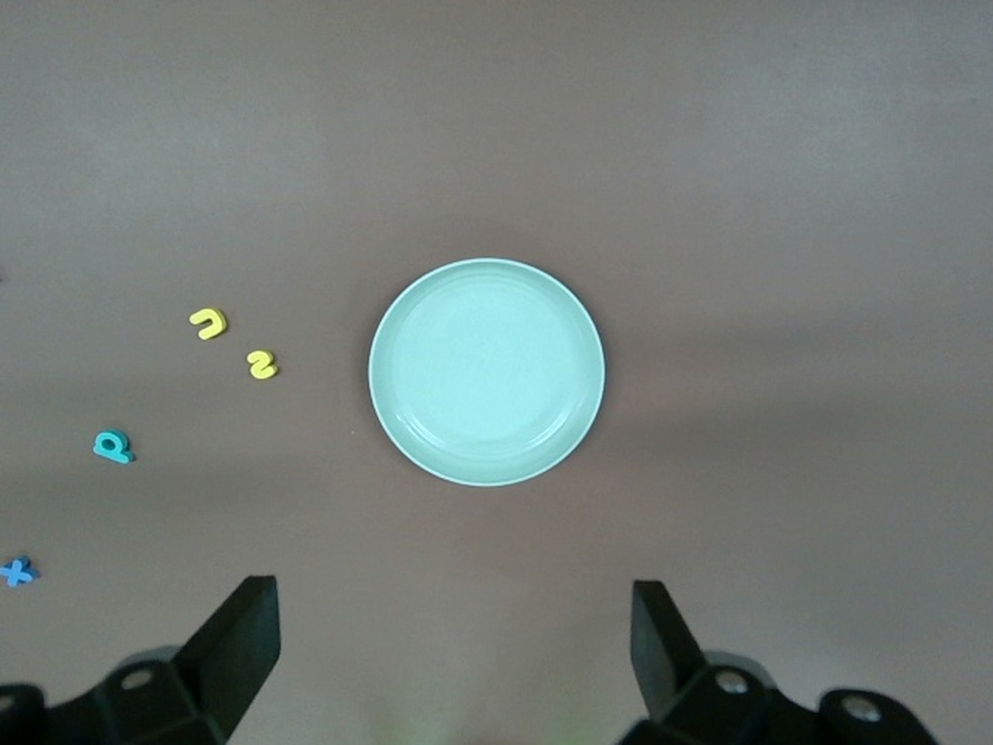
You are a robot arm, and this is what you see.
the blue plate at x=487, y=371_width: 7.8 inches
